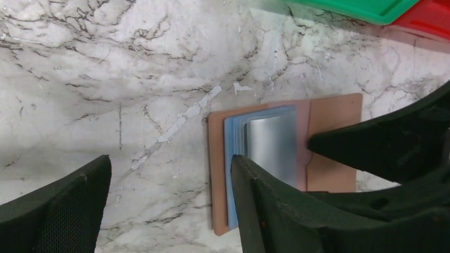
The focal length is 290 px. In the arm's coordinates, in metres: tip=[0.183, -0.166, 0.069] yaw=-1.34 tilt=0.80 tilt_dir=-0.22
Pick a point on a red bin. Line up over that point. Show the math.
Red bin: at (434, 19)
Spot straight below the gripper: (137, 137)
Error right in the image ≈ 0.257 m
Error up in the image ≈ 0.091 m
Image right, in the arm's axes = (cos(yaw), sin(yaw)) = (cos(-1.34), sin(-1.34)) = (0.229, -0.973)
Image up, in the arm's axes = (-sin(yaw), cos(yaw)) = (0.973, 0.229)
Move = error right × image right + error up × image up = 0.257 × (0.229, -0.973) + 0.091 × (0.973, 0.229) = (0.147, -0.229) m
Target = tip + move = (0.183, -0.166) + (0.147, -0.229) = (0.330, -0.395) m
Length of the move = √(0.147² + (-0.229)²) = 0.272 m
Lined up before moving (within 0.02 m)? 0.272 ≥ 0.02, so no
